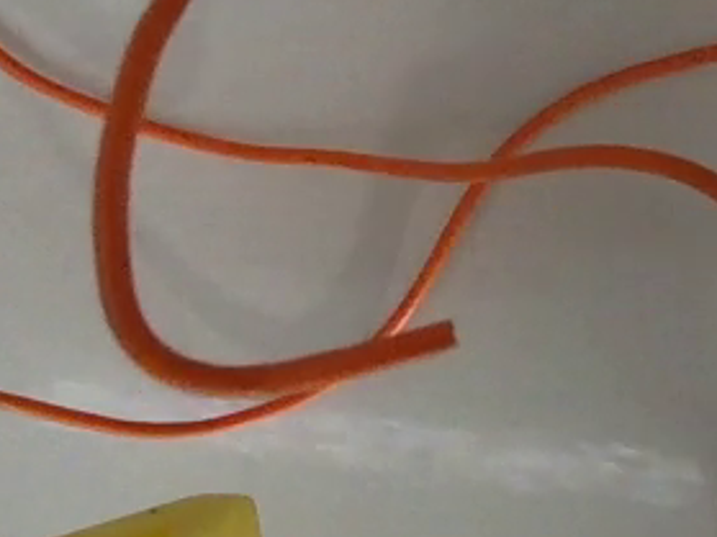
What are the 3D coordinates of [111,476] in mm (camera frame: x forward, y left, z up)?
(138, 31, -26)

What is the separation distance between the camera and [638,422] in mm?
118

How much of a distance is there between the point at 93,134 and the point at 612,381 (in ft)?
0.22

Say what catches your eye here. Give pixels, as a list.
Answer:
- orange cable [140, 122]

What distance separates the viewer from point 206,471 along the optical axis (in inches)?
5.30

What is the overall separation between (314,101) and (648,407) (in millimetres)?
52

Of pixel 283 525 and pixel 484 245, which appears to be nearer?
pixel 484 245

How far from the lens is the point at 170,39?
114mm

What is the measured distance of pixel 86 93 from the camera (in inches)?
4.69

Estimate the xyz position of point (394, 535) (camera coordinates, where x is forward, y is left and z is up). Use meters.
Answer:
(0.132, -0.005, -0.034)

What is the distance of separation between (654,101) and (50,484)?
9.2 cm

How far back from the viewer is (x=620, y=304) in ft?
0.37

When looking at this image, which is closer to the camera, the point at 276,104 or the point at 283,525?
the point at 276,104

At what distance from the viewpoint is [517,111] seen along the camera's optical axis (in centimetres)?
10.8

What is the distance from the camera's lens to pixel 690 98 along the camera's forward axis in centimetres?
10.3

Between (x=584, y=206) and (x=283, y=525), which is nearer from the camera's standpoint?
(x=584, y=206)

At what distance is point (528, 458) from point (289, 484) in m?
0.03

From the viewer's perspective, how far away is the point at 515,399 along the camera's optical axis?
4.75 inches
